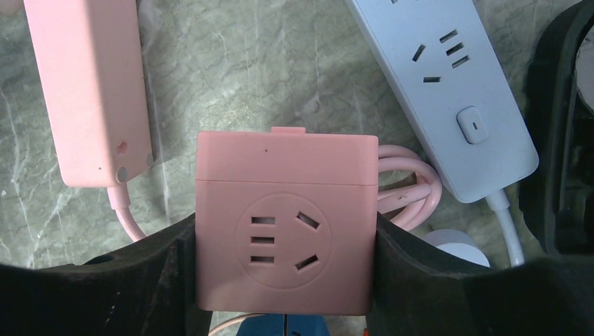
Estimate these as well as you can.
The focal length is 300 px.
Query: Tell me how far it is between the spot at (72, 229) and the spot at (557, 109). In inches, please. Reply in plain English.
Result: The spot at (72, 229) and the spot at (557, 109) sit about 12 inches from each other.
Query: I'd like to know the distance between the spot at (127, 122) and the spot at (436, 102). In inches, please. Reply in plain English.
Result: Taking depth into account, the spot at (127, 122) and the spot at (436, 102) are 6 inches apart.
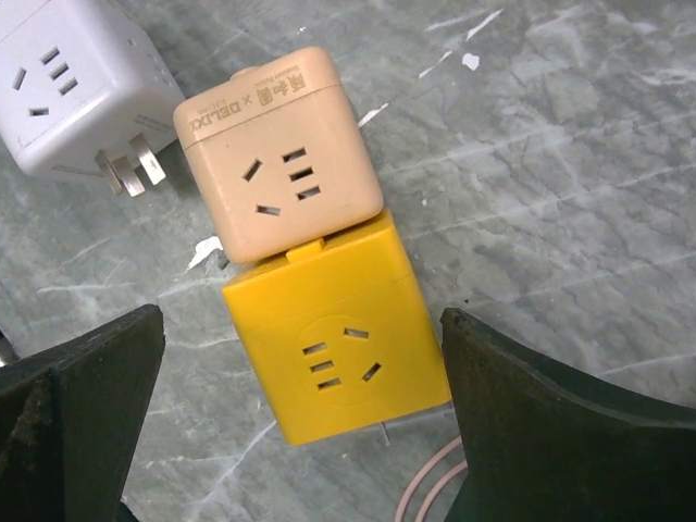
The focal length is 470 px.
Query: Tell me how far it is between the spot at (65, 425) and the spot at (11, 195). In inches, please. Reply in plain English.
Result: The spot at (65, 425) and the spot at (11, 195) sit about 7 inches from each other.
Query: I'd like to know the distance between the spot at (358, 228) and the spot at (226, 33). In inches, please. Reply in plain English.
Result: Taking depth into account, the spot at (358, 228) and the spot at (226, 33) are 5 inches apart.
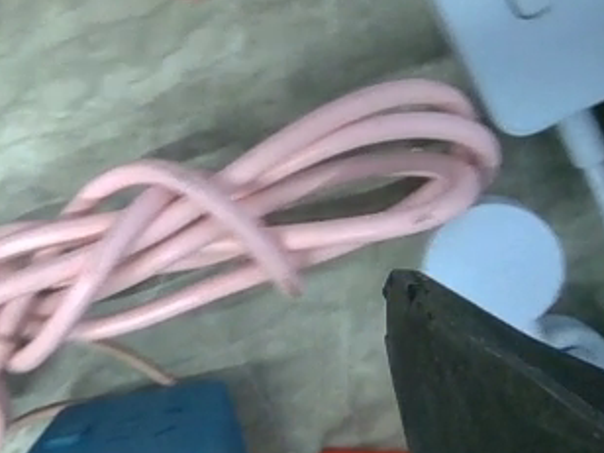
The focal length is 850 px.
Query: Tell me how far it is between the spot at (263, 375) and the spot at (189, 428). In inches, please. Reply in plain English.
Result: The spot at (263, 375) and the spot at (189, 428) sit about 2 inches from each other.
Query: I'd like to know the distance between the spot at (599, 206) and the spot at (210, 320). In inches, please. Reply in plain English.
Result: Taking depth into account, the spot at (599, 206) and the spot at (210, 320) are 5 inches apart.
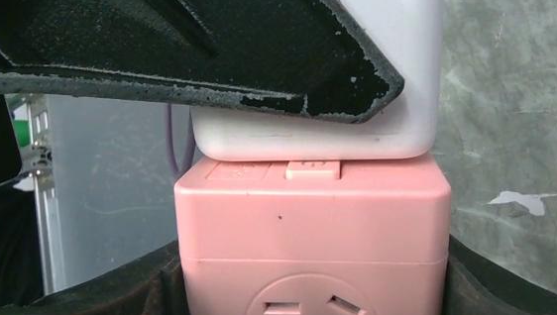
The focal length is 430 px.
Query: Tell me how far it is between the spot at (419, 92) and the spot at (158, 276). In inches, please. Reply in plain English.
Result: The spot at (419, 92) and the spot at (158, 276) sit about 3 inches from each other.
Query: I'd like to know the distance between the spot at (132, 95) and the spot at (35, 177). In inches, please. Reply in plain English.
Result: Taking depth into account, the spot at (132, 95) and the spot at (35, 177) are 29 inches apart.
